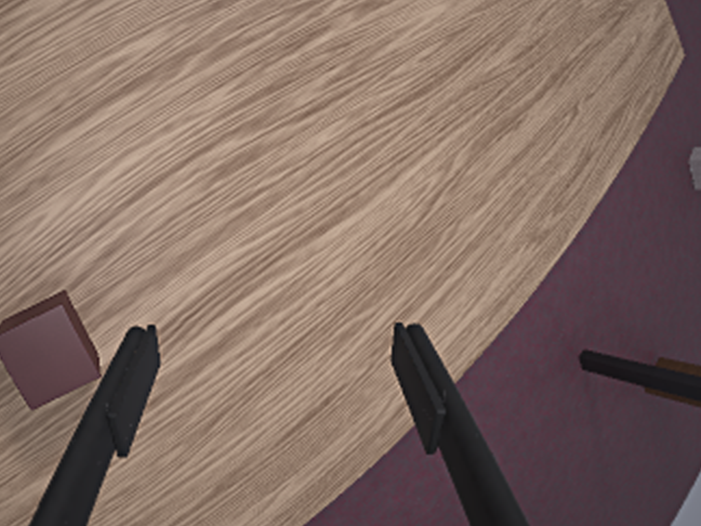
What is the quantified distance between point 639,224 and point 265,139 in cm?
219.8

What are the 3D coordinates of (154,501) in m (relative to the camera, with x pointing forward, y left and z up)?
(0.239, 0.108, -0.141)

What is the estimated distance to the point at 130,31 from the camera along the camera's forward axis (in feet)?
0.676

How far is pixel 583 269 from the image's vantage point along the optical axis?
5.568ft

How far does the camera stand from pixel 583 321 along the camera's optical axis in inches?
68.38

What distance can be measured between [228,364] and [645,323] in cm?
242.4

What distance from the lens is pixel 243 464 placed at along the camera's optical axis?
26.6 centimetres

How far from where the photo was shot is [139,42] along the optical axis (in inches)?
8.24

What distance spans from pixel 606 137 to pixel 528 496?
5.694ft

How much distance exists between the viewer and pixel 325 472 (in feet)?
0.974

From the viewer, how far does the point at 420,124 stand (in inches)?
12.06

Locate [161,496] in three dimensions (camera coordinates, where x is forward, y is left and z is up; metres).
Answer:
(0.241, 0.104, -0.138)

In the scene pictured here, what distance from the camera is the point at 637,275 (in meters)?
1.980
